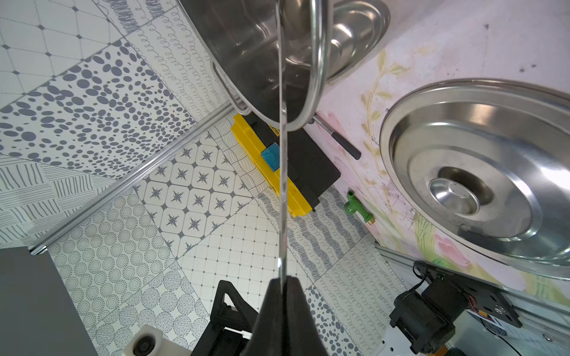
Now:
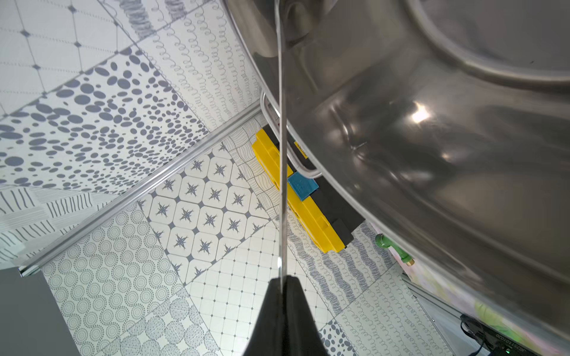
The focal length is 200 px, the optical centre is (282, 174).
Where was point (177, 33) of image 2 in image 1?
[157, 28]
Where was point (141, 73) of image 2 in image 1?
[130, 62]
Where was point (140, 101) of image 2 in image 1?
[130, 87]
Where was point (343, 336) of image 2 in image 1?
[321, 299]
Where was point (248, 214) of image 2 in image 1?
[232, 194]
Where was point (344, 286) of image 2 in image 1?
[322, 254]
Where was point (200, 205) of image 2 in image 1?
[190, 187]
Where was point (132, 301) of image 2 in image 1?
[129, 275]
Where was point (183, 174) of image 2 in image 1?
[173, 161]
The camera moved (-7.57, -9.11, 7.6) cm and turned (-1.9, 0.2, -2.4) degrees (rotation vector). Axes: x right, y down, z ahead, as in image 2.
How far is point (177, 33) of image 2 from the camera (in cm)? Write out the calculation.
Same point in image 1: (157, 28)
Lens distortion: small, but non-square pixels can throw off triangulation
Depth by eye ≈ 33.6 cm
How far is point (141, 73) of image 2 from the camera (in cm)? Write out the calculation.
Same point in image 1: (130, 62)
Lens distortion: small, but non-square pixels can throw off triangulation
Depth by eye ≈ 35.5 cm
